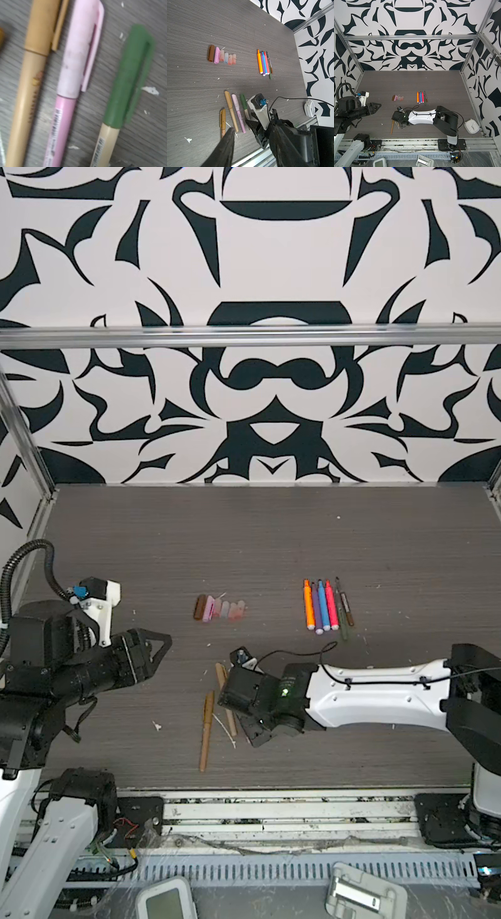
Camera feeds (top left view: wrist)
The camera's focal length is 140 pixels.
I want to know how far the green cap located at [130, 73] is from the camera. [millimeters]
82 mm
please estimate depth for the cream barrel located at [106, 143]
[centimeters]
8 cm
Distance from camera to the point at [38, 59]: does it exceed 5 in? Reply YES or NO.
NO
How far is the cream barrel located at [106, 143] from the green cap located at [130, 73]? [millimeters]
43 mm
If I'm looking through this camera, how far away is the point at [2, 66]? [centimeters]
10 cm
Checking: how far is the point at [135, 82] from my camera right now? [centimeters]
9 cm
